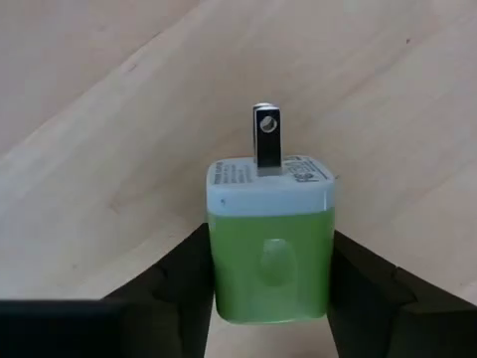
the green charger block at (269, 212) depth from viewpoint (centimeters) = 7.7
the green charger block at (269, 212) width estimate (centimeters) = 3.1
